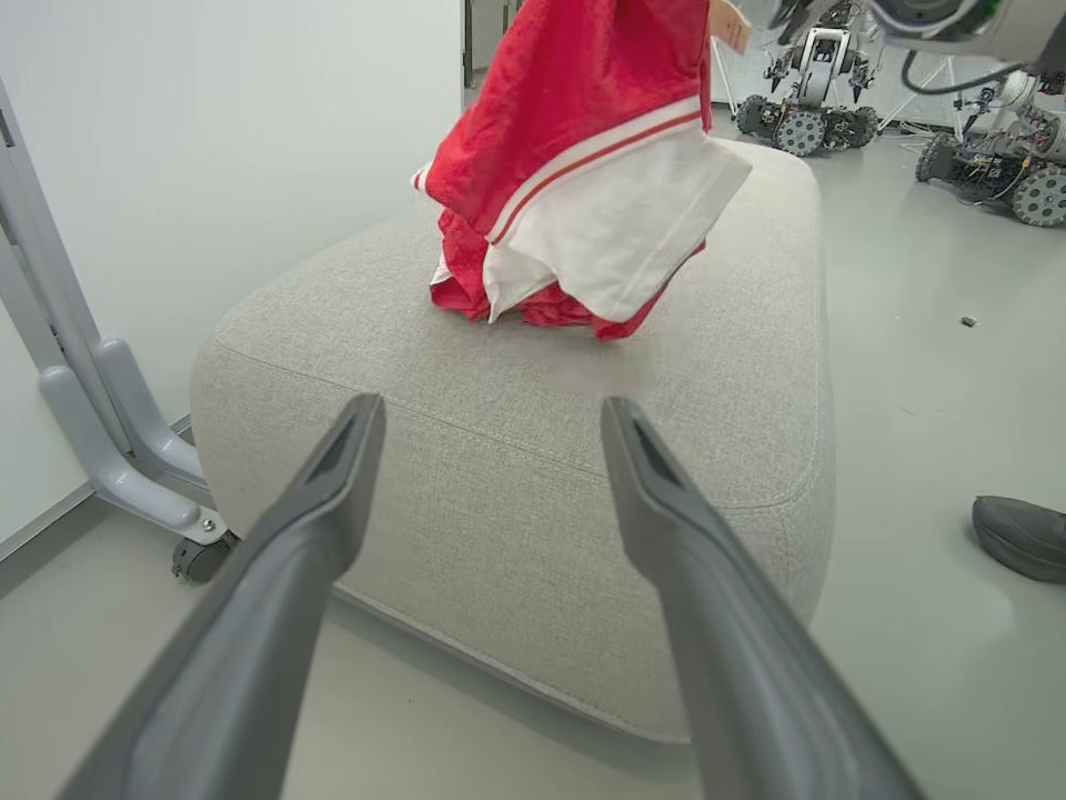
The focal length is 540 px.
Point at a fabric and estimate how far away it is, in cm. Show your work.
Position in the image: (583, 179)
Endpoints: (481, 94), (705, 237)
Size in the image = sqrt((705 - 481)**2 + (237 - 94)**2) = 266 px
Actual size ~ 16.3 cm
Depth = focal length * actual size / size in the image = 540 * 16.3 / 266 = 33.1 cm
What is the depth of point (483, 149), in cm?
34.8
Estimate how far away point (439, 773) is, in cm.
49.4
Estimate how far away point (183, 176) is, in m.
0.698
